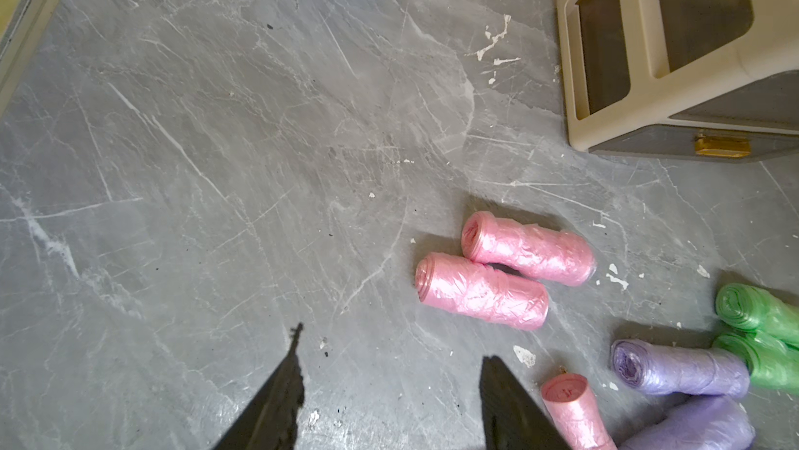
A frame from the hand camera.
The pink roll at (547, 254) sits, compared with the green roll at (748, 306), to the left in the photo.
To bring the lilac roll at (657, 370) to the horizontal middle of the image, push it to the left.
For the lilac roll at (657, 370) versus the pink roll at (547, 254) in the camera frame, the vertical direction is down.
